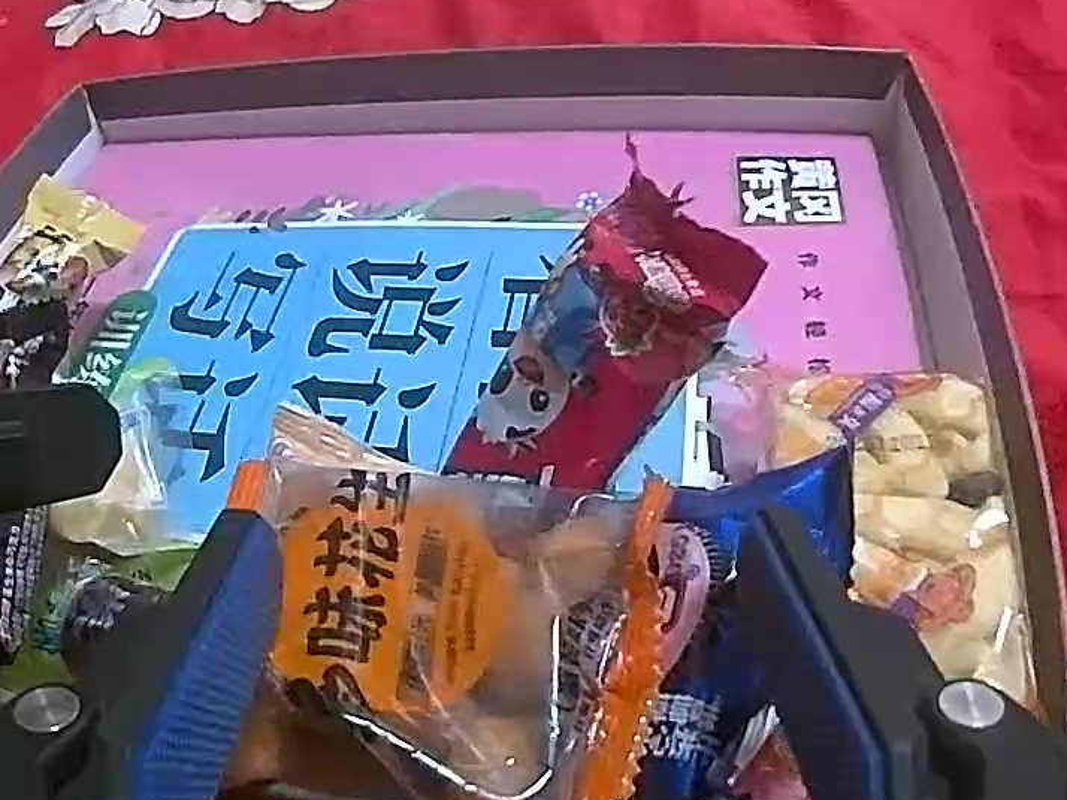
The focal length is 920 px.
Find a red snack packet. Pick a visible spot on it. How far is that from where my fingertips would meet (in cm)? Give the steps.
Where the fingertips would meet: at (523, 540), depth ~ 12.9 cm
Red snack packet: at (629, 316), depth ~ 14.5 cm
Forward = object depth - fingertip depth = 14.5 - 12.9 = 1.6 cm
Right of the fingertips ~ 1.7 cm
Down from the fingertips ~ -3.2 cm
Straight-line distance = sqrt(forward**2 + right**2 + down**2) = sqrt(1.6**2 + 1.7**2 + (-3.2)**2) = 4.0 cm
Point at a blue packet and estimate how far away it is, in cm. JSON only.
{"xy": [713, 694], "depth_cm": 11.7}
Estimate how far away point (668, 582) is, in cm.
13.2
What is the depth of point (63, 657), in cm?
15.9
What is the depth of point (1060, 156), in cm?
25.5
